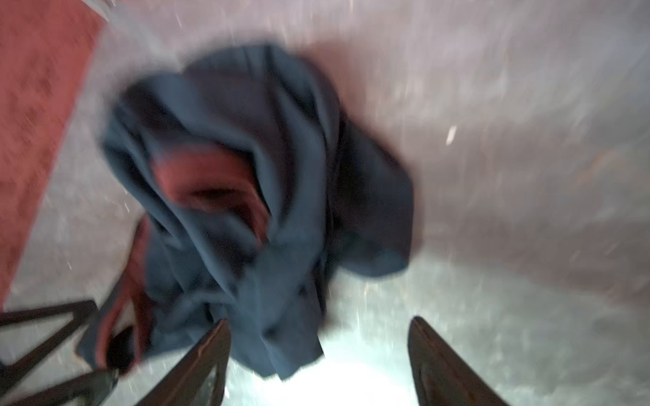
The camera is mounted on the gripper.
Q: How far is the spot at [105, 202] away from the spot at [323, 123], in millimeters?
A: 400 mm
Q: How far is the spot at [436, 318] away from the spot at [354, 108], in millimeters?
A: 190 mm
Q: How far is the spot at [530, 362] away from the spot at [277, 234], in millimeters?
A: 186 mm
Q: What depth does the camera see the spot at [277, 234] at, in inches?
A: 6.6 in
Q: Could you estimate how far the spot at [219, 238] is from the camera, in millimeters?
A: 157 mm
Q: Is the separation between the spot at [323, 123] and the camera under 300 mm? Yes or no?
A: Yes
